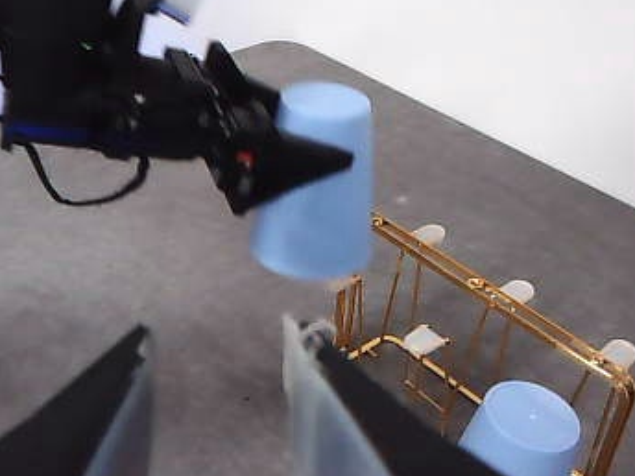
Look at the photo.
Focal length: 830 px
What is the true 3D distance from the point at (133, 369) to the point at (488, 270)? Spell it out.
Seventy-seven centimetres.
How much more distant from the viewpoint is the point at (357, 28) than the point at (235, 462)? Spell it out.
Fifty centimetres.
Which lies at the greater depth: the point at (488, 270) or the point at (362, 393)?
The point at (488, 270).
